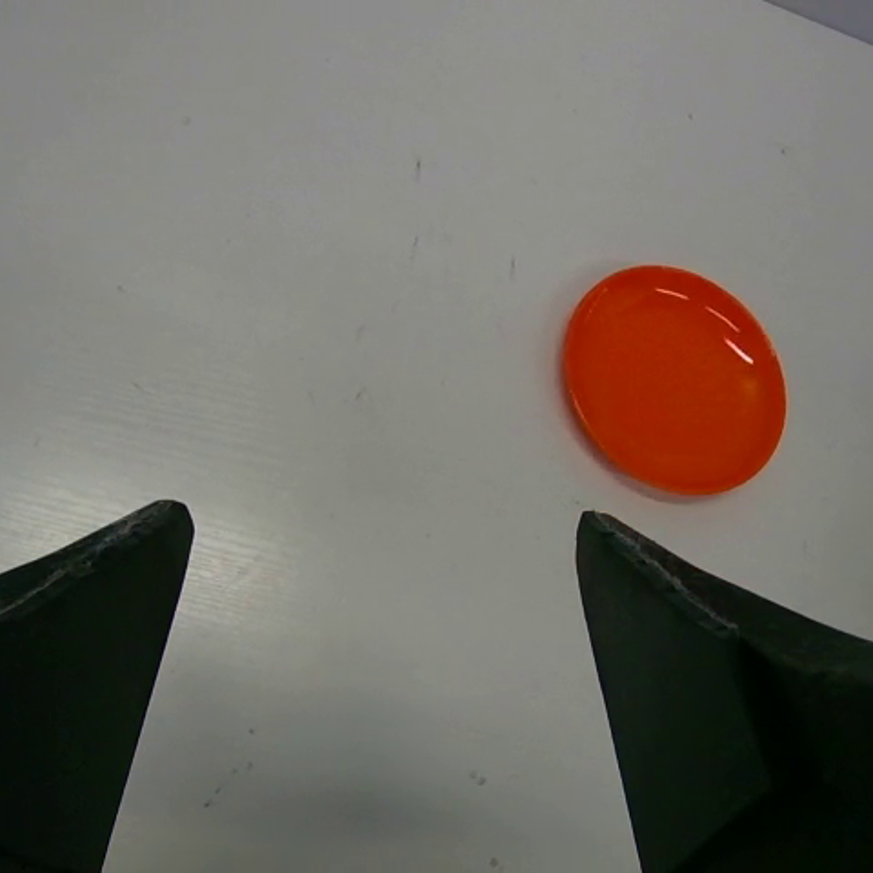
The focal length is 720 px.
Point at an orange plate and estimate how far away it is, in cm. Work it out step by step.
Position in the image: (672, 368)
Edge pixels: (587, 294), (761, 467)
Size in the image = sqrt((761 - 587)**2 + (467 - 294)**2) = 245 px
Physical size ~ 15.2 cm
Distance = focal length * physical size / size in the image = 720 * 15.2 / 245 = 44.7 cm
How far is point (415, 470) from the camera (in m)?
0.395
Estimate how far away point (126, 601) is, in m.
0.120
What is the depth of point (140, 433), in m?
0.363
